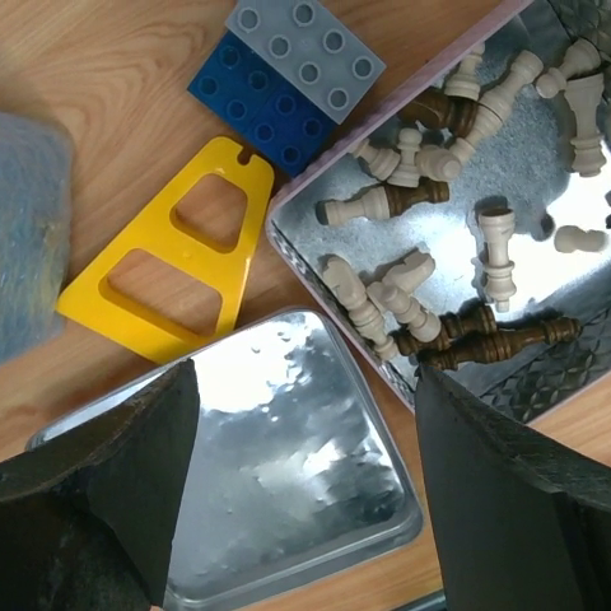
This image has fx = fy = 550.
Taken left-right from the claw, the shiny metal tin at (299, 499) is located 0.6 centimeters left.
The gap between the jaw tips and the brown pawn at (483, 349) is about 18.1 centimeters.
The approach-axis offset between the TCP and the shiny metal tin at (299, 499) is 4.8 centimeters.
